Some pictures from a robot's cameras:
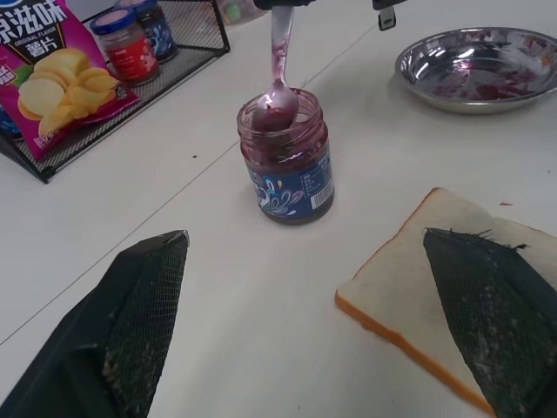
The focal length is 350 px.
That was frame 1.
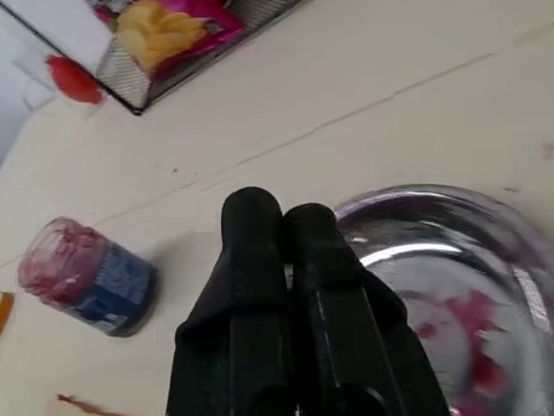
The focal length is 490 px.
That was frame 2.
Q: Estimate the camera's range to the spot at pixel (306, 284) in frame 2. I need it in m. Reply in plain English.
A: Its depth is about 0.07 metres.
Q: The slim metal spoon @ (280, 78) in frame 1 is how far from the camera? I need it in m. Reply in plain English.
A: Close to 0.21 metres.
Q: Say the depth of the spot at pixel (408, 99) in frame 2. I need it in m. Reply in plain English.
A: I'd estimate 0.30 metres.
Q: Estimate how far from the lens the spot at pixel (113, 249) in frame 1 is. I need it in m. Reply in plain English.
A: Close to 0.28 metres.
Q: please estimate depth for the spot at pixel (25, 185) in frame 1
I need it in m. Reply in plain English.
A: About 0.38 metres from the camera.
